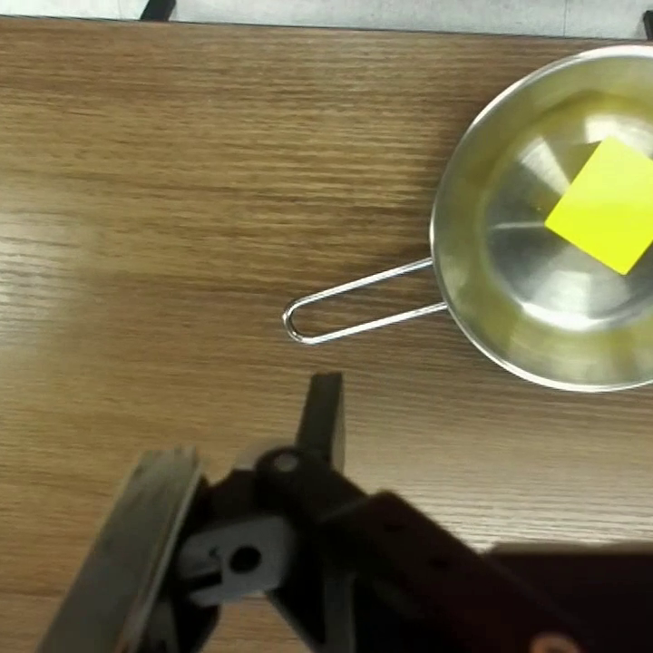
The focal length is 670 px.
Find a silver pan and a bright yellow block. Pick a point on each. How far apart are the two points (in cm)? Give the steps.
Silver pan: at (590, 329), depth ~ 29.4 cm
Bright yellow block: at (618, 205), depth ~ 25.4 cm
Offset in the image plane ~ 4.8 cm
Depth offset = 29.4 - 25.4 = 4.0 cm
Straight-line distance = sqrt(offset in the image plane**2 + depth offset**2) = sqrt(4.8**2 + 4.0**2) = 6.2 cm
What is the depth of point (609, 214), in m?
0.256
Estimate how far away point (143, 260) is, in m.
0.301
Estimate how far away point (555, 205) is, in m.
0.279
